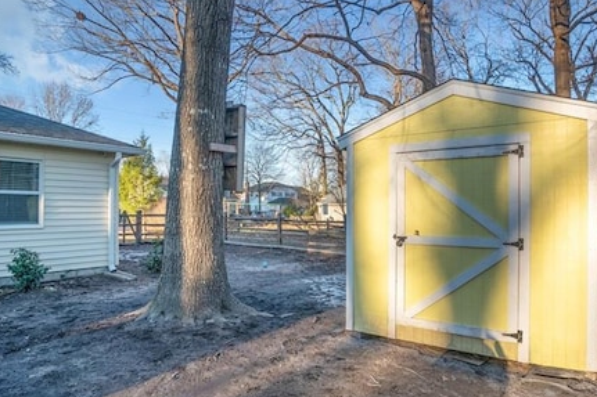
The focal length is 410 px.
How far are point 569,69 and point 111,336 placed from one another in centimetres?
1091

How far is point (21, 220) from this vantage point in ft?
26.3

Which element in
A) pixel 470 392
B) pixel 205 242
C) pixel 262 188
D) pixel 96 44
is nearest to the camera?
pixel 470 392

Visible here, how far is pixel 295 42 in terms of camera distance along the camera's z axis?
1013 cm

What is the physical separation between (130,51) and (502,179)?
50.7ft

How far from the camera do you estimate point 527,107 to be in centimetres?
361

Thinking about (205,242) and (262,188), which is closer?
(205,242)

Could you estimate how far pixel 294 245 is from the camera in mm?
14015

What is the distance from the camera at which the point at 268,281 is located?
8.31 meters

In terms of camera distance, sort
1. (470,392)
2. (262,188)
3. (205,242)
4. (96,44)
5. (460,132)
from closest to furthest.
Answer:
(470,392) < (460,132) < (205,242) < (96,44) < (262,188)

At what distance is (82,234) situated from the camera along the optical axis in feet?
28.6

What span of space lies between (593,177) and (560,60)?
7834 mm

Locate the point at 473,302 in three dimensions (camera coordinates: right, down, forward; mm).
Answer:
(1740, 1036, 3858)

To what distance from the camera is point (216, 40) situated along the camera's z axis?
17.5 ft

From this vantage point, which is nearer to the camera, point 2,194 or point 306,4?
point 2,194

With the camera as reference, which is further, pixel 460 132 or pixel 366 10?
pixel 366 10

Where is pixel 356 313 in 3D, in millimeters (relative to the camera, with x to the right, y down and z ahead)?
(700, 1364, 4743)

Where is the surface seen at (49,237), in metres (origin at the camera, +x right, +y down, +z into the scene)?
(-4.60, 0.74, 8.23)

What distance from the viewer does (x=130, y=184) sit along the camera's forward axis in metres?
26.5

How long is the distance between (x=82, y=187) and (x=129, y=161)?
65.7 feet

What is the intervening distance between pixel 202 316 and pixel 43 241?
4.74m

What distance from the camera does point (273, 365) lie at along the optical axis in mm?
3774

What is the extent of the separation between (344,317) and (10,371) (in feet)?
11.5
